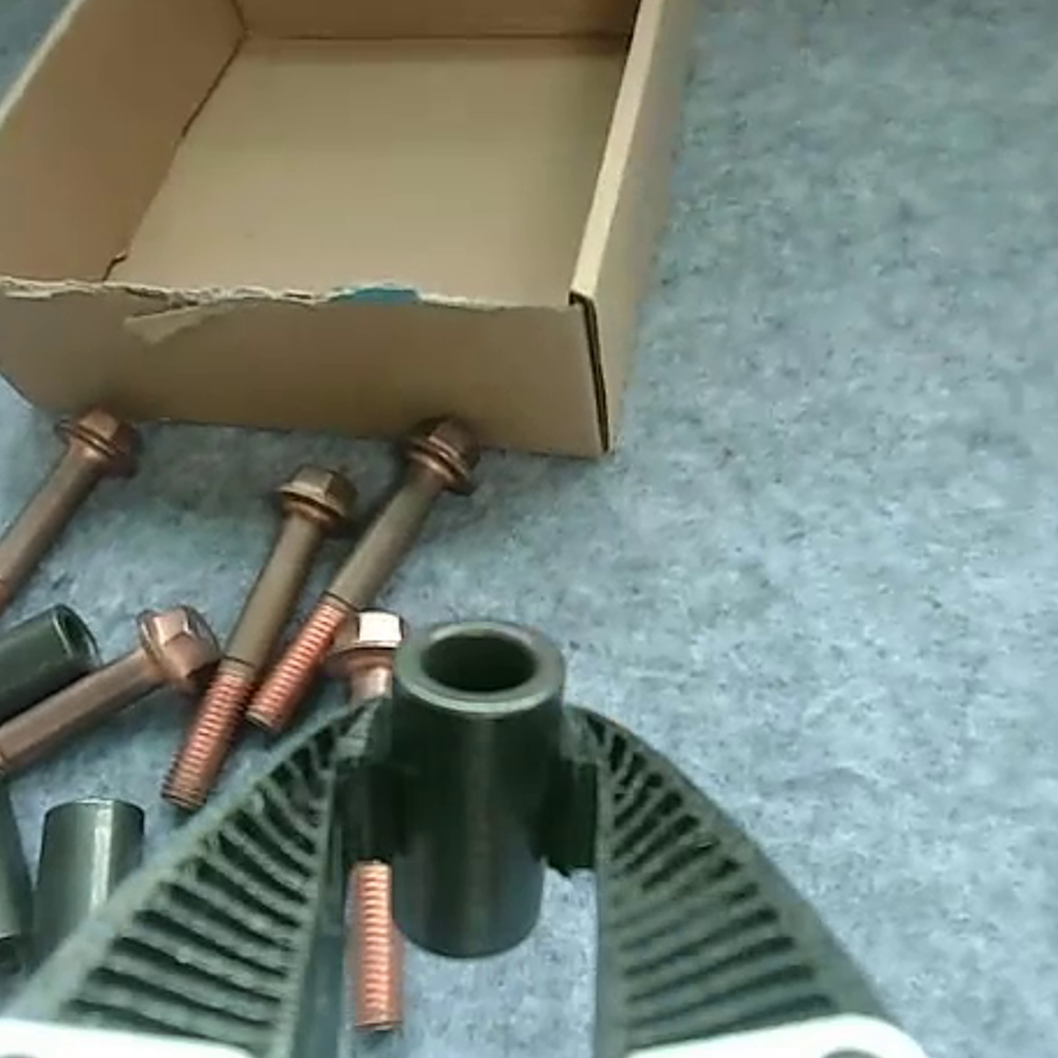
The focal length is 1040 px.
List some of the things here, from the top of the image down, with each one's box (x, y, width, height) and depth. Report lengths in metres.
1. copper bolt: [246, 418, 232, 317], 0.223 m
2. copper bolt: [162, 466, 193, 346], 0.222 m
3. copper bolt: [327, 610, 79, 422], 0.202 m

